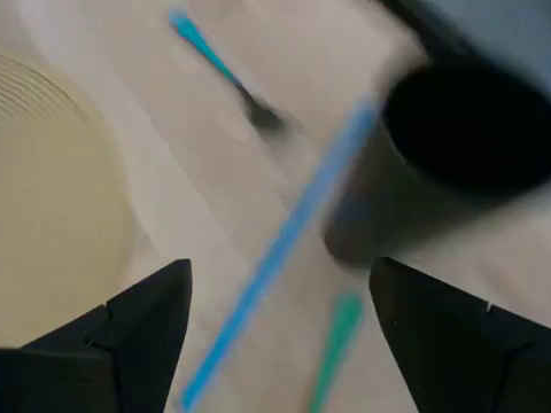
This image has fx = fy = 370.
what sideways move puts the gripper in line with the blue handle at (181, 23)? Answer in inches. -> 2.7 inches left.
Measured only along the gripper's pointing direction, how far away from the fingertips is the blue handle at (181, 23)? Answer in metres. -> Approximately 0.276 metres.
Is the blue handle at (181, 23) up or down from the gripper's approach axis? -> Up.
